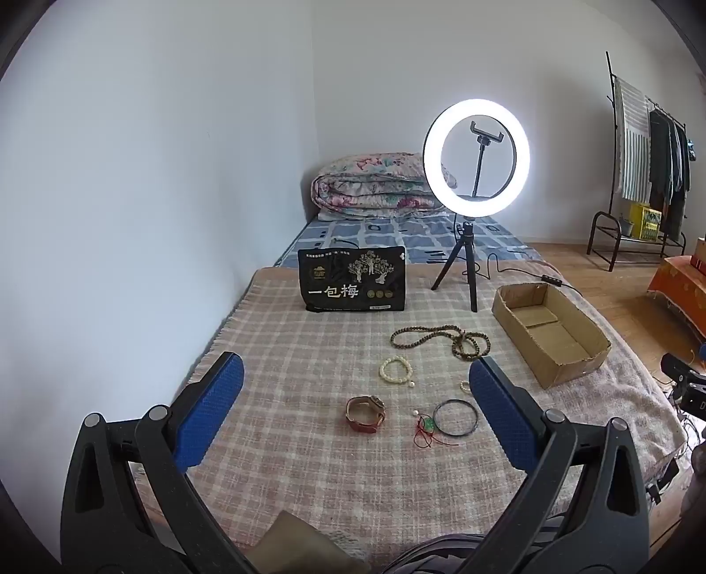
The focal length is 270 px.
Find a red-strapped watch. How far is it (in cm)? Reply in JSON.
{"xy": [373, 403], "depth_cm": 37.8}
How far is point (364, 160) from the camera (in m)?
1.291
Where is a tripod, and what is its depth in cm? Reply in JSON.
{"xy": [484, 138], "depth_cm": 45.0}
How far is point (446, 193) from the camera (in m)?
0.516
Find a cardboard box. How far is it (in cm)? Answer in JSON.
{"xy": [562, 345], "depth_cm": 42.7}
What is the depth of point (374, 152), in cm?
165.1
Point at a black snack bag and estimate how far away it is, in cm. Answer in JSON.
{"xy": [336, 280], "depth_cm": 60.8}
